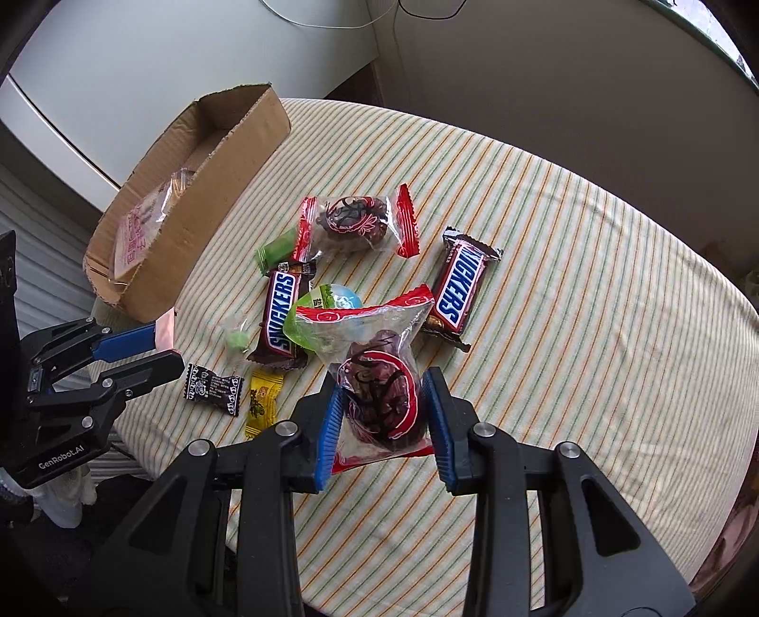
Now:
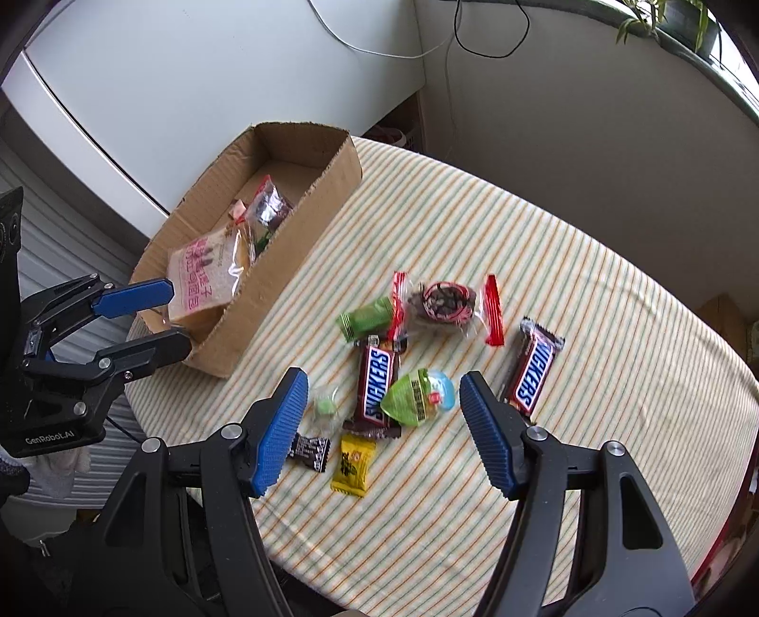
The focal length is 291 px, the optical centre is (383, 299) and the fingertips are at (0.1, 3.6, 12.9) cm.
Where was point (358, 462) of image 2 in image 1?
[264, 398]
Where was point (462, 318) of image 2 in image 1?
[366, 226]
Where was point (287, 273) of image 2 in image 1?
[213, 219]
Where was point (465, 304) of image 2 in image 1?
[369, 212]
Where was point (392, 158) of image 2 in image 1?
[321, 108]
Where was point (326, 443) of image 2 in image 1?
[239, 382]
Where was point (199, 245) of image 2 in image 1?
[139, 205]
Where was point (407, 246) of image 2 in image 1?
[326, 177]
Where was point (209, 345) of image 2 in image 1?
[134, 287]
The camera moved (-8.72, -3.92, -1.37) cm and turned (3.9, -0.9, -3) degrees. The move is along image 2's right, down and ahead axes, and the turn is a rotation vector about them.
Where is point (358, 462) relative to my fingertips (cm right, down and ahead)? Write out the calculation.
Same point in image 1: (264, 398)
Lens distortion: too large to triangulate
Depth by eye: about 17.1 cm
Right of the camera: about -1.7 cm
Down from the camera: about 10.8 cm
From the fingertips = (right, down, depth) - fingertips = (-1.7, 10.8, 17.1) - (0.1, 3.6, 12.9) = (-1.8, 7.2, 4.2) cm
Between the fingers? no
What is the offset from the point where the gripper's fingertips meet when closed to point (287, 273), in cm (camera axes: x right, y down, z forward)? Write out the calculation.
Same point in image 1: (213, 219)
Lens distortion: too large to triangulate
Depth by eye: about 23.7 cm
Right of the camera: about -8.2 cm
Down from the camera: about -2.3 cm
From the fingertips = (right, down, depth) - fingertips = (-8.2, -2.3, 23.7) - (0.1, 3.6, 12.9) = (-8.3, -5.9, 10.8) cm
Between the fingers? no
